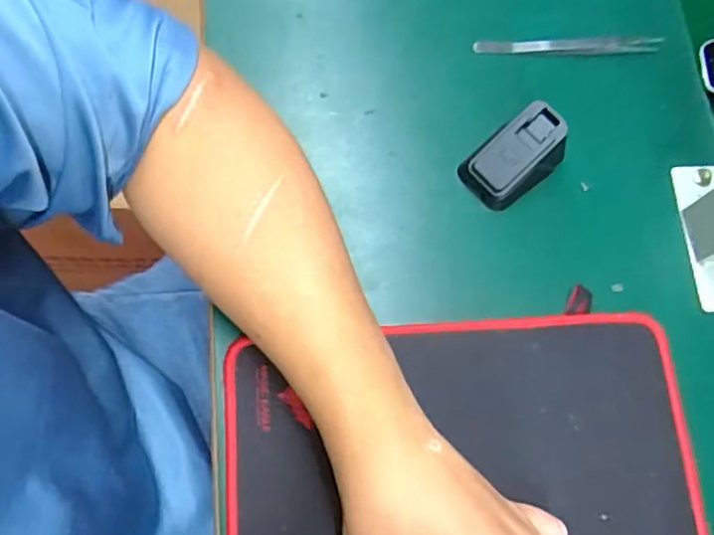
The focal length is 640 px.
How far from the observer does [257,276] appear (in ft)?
1.04

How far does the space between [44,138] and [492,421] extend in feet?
0.91

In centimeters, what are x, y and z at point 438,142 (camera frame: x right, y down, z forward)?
(5.5, -8.5, 43.3)

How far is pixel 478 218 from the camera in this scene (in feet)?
1.36

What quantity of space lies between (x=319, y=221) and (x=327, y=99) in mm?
137

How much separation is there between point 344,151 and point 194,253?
144mm

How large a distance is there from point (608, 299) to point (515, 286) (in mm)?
58

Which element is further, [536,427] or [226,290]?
[536,427]

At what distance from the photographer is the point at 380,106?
436mm

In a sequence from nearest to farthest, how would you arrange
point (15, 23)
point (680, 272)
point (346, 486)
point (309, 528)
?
1. point (15, 23)
2. point (346, 486)
3. point (309, 528)
4. point (680, 272)

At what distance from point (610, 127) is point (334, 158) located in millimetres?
190

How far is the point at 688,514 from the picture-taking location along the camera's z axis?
14.21 inches

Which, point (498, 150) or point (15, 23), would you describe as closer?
point (15, 23)

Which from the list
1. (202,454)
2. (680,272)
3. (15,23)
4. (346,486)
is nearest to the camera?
(15,23)

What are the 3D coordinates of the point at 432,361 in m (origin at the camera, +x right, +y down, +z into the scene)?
(0.044, 0.056, 0.379)

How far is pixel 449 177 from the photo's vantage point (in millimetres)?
423

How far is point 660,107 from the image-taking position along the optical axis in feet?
1.44

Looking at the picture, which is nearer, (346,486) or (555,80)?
(346,486)

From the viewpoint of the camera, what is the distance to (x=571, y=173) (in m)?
0.43

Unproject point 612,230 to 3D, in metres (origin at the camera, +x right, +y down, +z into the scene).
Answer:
(0.166, -0.024, 0.416)

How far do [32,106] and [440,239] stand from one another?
24.2 cm

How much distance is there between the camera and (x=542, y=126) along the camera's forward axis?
405mm

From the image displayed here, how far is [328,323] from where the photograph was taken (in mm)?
313
